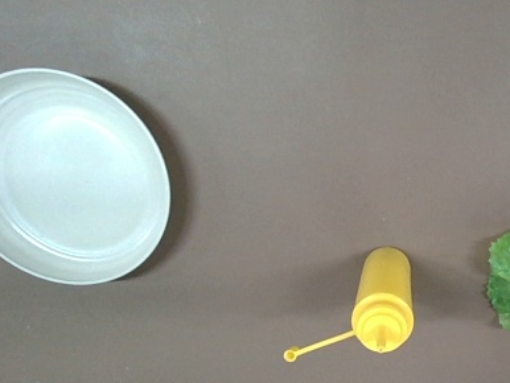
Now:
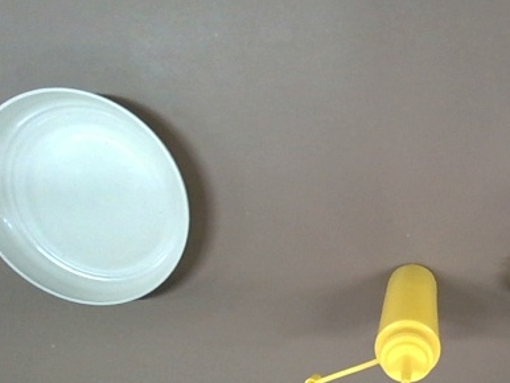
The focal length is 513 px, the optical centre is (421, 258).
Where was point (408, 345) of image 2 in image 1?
[384, 316]
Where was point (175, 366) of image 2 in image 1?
[153, 347]
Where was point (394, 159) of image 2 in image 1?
[371, 145]
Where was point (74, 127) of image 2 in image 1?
[55, 108]
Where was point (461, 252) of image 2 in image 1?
[434, 236]
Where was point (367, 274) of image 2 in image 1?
[344, 256]
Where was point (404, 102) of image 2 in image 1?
[381, 91]
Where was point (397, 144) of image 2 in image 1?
[373, 131]
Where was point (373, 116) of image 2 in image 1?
[351, 104]
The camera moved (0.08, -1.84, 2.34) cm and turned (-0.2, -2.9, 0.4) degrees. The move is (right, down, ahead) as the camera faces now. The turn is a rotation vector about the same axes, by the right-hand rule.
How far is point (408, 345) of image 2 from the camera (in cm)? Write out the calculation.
Same point in image 1: (384, 316)
Lens distortion: small
Without the rotation = (384, 316) rotated by (0.2, 2.9, -0.4) degrees = (410, 314)
Shift in y = 314 - 345 = -31 px
Pixels from centre = 314 - 258 = 56 px
Depth = (focal length × move down - pixels from centre × move ahead) / shift = (513 × (-1.84) - 56 × 2.34) / (-31) = (-943.92 - 131.04) / (-31) = -1074.96 / (-31) = 34.7 cm
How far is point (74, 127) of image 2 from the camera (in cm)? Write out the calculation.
Same point in image 1: (55, 108)
Lens distortion: too large to triangulate
Depth by eye ≈ 46.1 cm
